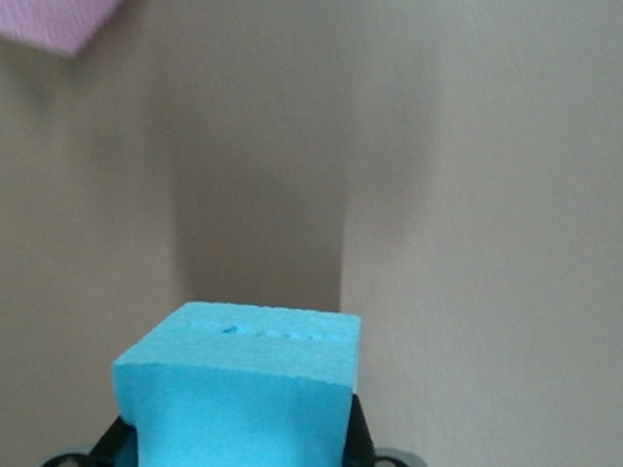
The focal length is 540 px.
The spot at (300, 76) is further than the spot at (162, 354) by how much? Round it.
8 cm
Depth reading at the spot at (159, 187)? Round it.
22 cm
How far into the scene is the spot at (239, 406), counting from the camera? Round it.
12 cm
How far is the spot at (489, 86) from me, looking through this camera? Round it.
20 cm
